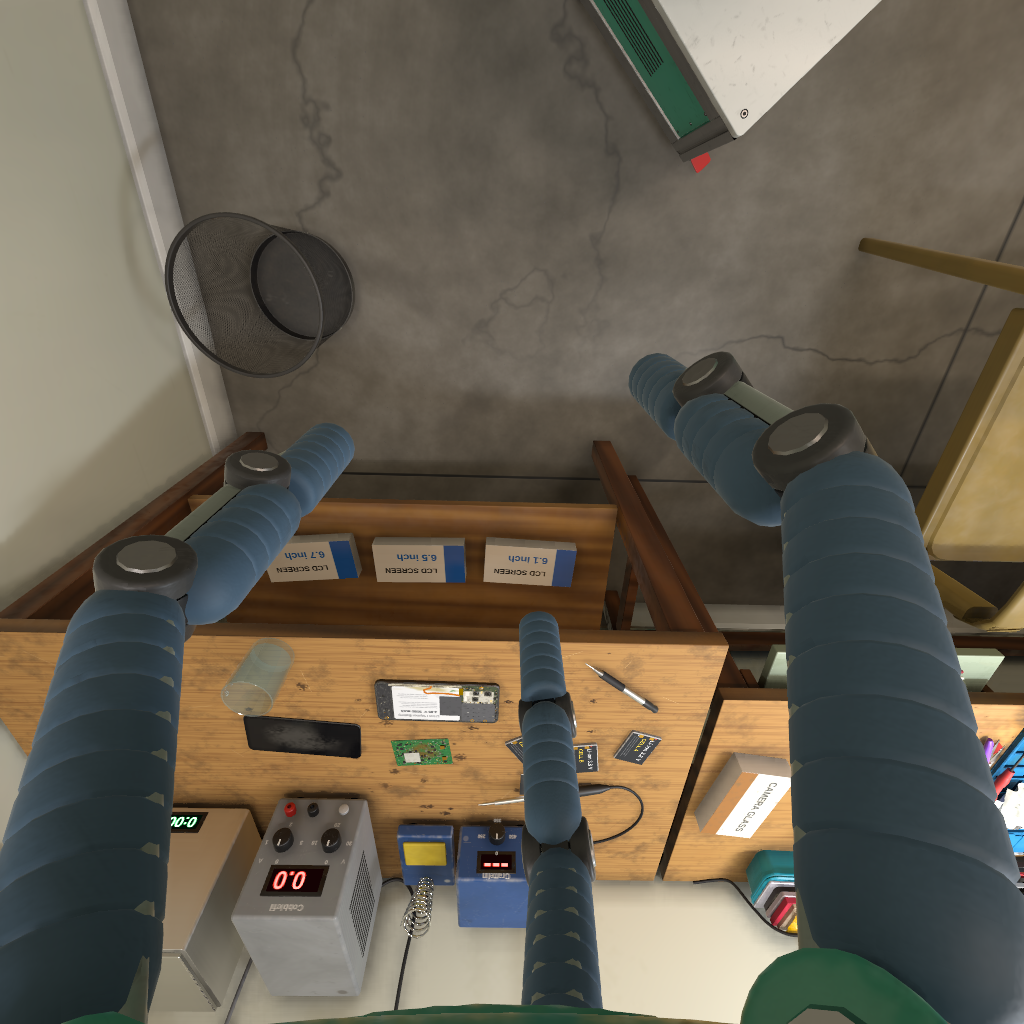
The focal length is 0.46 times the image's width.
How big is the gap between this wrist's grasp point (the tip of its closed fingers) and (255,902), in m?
0.733

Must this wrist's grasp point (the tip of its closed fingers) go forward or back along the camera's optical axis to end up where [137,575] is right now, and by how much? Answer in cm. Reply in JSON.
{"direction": "back", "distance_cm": 8.4}

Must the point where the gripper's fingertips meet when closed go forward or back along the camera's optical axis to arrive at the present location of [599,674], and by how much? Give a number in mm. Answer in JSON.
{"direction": "forward", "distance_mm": 445}

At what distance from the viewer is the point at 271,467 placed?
0.401 feet

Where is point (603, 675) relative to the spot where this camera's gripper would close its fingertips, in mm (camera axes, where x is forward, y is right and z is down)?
(444, 115, 205)

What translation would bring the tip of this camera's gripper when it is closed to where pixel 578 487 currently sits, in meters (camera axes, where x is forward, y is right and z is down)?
(1.163, 0.181, -0.063)

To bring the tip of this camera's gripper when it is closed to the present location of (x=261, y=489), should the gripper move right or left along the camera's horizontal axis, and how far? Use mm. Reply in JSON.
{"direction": "left", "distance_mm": 57}

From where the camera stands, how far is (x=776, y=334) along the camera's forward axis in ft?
3.745

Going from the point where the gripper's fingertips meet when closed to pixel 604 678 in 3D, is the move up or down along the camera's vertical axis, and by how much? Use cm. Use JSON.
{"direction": "down", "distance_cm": 20.9}

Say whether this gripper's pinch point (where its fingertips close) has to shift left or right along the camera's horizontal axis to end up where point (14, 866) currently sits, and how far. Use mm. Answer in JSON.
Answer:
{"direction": "left", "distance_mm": 49}

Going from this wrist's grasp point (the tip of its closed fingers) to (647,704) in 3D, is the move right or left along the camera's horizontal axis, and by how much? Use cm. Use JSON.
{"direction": "right", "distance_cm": 17.6}

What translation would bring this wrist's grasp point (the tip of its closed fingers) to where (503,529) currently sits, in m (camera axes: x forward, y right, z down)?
(0.819, -0.015, 0.038)

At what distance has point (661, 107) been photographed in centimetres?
85.8

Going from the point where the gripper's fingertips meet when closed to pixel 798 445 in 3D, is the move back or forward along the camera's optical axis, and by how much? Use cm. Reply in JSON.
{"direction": "back", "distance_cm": 9.4}

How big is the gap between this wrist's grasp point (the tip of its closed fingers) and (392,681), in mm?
525

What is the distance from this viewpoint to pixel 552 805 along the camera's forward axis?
132 millimetres

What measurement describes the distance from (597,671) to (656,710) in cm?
10.7

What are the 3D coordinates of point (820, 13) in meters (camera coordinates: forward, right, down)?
(0.643, 0.402, -0.649)
